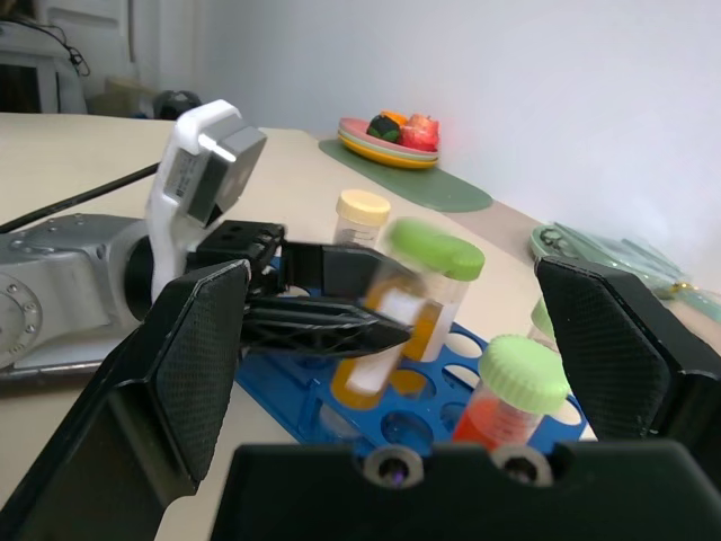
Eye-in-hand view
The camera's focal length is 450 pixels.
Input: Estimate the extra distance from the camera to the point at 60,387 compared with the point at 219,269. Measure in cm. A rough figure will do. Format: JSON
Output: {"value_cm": 14}
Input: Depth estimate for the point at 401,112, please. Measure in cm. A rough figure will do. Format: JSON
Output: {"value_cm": 90}
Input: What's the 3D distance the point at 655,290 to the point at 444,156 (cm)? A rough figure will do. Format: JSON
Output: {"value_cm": 45}
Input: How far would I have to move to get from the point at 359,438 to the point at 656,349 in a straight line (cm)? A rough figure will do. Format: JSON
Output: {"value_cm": 18}
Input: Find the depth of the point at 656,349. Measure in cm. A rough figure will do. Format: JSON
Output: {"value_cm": 6}
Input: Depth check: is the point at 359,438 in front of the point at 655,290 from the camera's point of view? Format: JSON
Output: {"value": true}
